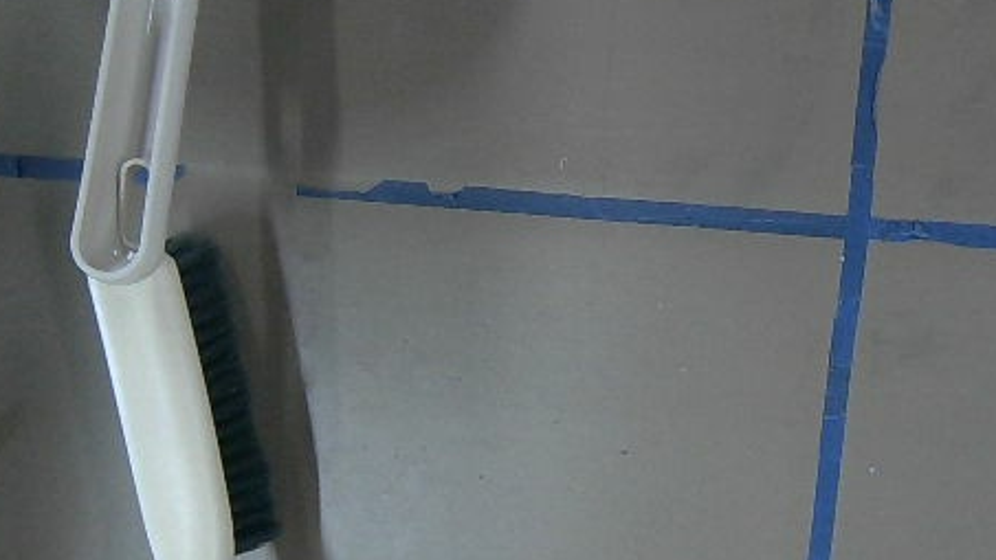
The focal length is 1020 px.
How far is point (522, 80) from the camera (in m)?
0.443
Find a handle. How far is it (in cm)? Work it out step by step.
Location: (137, 115)
Edges: (93, 112), (180, 122)
Apparent size = sqrt((180 - 93)**2 + (122 - 112)**2) = 88 px
Real size ~ 3.2 cm
Distance = focal length * real size / apparent size = 1020 * 3.2 / 88 = 37.1 cm
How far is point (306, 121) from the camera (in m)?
0.452
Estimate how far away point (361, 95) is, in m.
0.449
